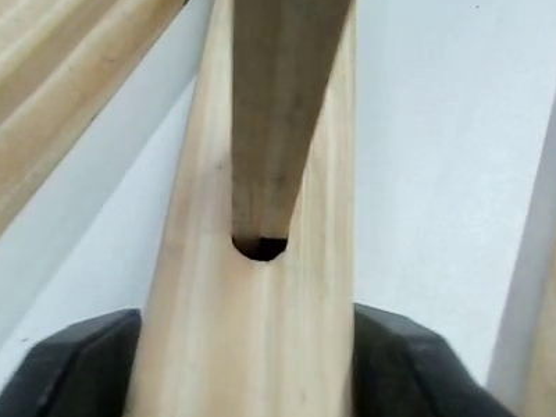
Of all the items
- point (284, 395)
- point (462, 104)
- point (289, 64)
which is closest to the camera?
point (289, 64)

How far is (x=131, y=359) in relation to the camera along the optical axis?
78 millimetres

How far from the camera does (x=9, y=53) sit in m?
0.119

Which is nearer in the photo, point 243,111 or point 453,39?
point 243,111

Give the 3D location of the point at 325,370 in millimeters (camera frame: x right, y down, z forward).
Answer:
(9, 31, 78)

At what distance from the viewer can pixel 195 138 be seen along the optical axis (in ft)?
0.353

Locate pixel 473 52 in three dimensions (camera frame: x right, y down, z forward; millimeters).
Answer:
(71, -56, 168)

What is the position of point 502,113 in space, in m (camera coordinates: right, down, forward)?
(0.074, -0.031, 0.151)

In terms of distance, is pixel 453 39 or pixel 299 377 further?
pixel 453 39

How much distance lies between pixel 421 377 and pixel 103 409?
0.053 m

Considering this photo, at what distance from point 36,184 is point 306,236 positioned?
0.293 ft

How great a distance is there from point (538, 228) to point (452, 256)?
27 millimetres

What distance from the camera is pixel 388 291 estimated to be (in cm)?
11.3

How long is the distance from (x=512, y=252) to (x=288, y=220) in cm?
7.7

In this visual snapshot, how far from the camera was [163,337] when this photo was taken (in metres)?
0.077

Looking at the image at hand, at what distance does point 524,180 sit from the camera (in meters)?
0.136

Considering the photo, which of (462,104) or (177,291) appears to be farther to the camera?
(462,104)

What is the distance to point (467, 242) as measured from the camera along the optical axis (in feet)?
0.402

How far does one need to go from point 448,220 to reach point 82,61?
12.2 cm

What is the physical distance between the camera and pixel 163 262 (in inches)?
3.47

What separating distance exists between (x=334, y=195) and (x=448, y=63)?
0.305 ft

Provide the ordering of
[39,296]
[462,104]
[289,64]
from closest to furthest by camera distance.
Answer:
[289,64], [39,296], [462,104]

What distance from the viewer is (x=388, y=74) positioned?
0.526 feet
